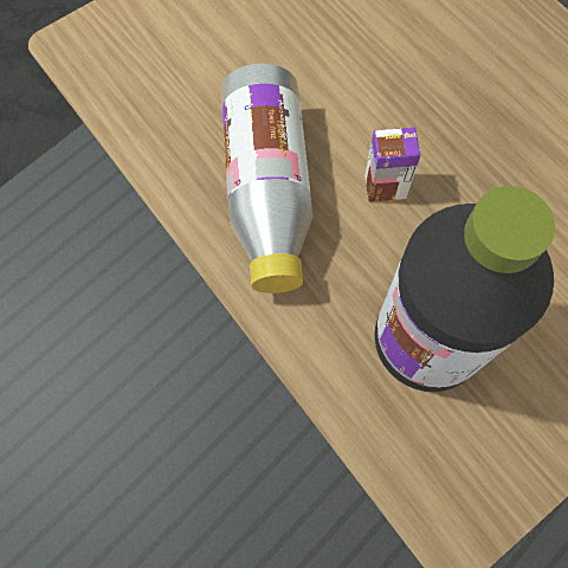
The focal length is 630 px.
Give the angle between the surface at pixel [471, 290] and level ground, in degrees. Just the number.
58
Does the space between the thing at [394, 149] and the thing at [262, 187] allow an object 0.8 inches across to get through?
yes
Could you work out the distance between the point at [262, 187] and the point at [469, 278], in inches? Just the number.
5.9
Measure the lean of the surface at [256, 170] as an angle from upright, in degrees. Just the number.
75
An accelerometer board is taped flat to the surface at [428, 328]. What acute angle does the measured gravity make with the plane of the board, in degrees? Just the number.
1
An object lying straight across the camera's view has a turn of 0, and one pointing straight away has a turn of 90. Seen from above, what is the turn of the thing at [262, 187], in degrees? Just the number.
85
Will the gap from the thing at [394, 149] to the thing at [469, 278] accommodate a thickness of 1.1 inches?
yes
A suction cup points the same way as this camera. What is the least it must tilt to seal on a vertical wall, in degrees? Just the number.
70
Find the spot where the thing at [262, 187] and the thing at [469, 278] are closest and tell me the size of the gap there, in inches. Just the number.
1.9
